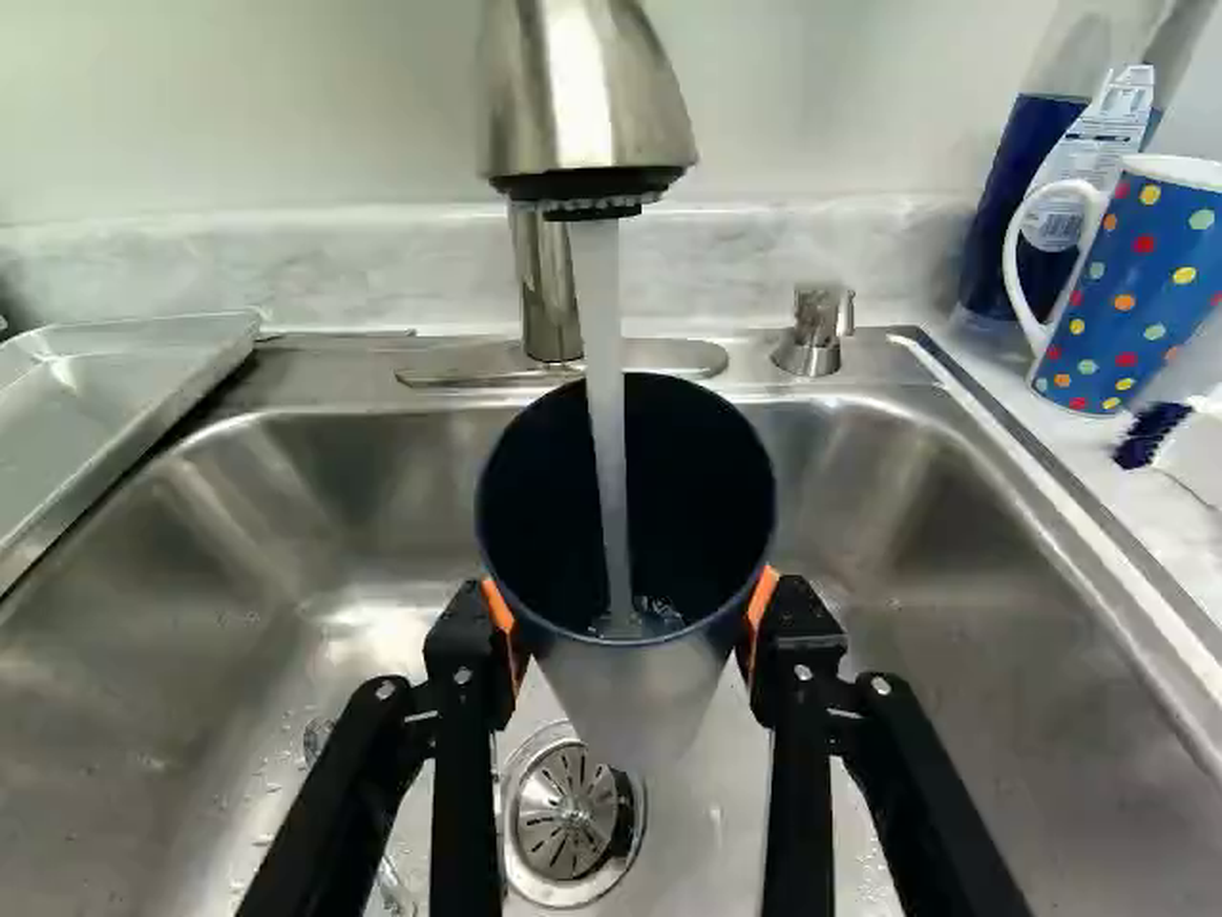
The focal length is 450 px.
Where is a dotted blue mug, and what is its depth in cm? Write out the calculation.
Location: (1114, 344)
Edges: (1112, 195), (1112, 413)
Size in pixels = 413 − 195 = 218 px
Physical size ≈ 12.9 cm
Distance = focal length × physical size ÷ size in pixels = 450 × 12.9 ÷ 218 = 26.6 cm
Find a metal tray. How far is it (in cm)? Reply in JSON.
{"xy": [125, 400], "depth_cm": 30.6}
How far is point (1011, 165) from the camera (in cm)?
28.3
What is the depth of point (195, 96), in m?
0.309
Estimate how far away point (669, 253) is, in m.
0.370
